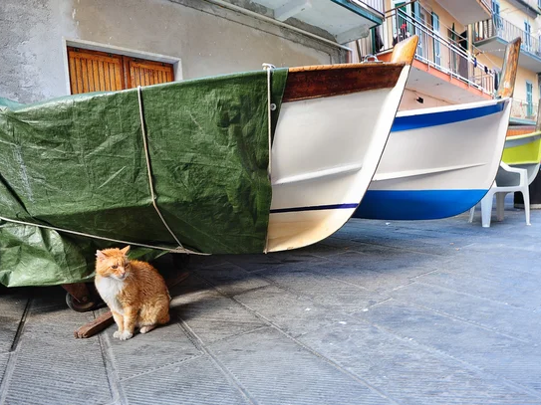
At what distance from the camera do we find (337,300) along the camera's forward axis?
7.63 feet

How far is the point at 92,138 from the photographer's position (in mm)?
2039

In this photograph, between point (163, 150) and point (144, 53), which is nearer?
point (163, 150)

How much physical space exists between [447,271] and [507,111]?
2.21 metres

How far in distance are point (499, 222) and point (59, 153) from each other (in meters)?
5.39

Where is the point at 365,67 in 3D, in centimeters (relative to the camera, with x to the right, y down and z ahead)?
(61, -87, 227)

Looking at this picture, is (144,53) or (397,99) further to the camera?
(144,53)

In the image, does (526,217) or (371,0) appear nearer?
(526,217)

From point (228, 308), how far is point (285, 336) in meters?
0.57

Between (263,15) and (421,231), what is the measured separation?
4.54m

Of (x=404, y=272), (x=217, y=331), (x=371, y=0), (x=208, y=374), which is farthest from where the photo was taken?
(x=371, y=0)

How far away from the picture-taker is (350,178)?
8.50 feet

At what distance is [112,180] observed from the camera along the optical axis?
6.93 feet

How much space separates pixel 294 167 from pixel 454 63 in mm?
13477

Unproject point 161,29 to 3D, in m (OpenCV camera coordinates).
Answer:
(-1.51, -2.41, 4.92)

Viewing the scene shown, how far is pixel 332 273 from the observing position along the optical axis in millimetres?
2975

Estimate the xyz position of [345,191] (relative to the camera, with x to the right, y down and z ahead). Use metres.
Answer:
(0.55, -0.08, 2.61)

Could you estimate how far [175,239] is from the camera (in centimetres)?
242

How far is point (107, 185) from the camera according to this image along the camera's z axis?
2.12 m

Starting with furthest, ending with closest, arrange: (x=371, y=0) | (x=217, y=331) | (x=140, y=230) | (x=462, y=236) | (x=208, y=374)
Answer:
(x=371, y=0)
(x=462, y=236)
(x=140, y=230)
(x=217, y=331)
(x=208, y=374)

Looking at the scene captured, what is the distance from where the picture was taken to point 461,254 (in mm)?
3369

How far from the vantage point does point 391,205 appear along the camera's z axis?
159 inches

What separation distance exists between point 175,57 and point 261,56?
6.05 ft
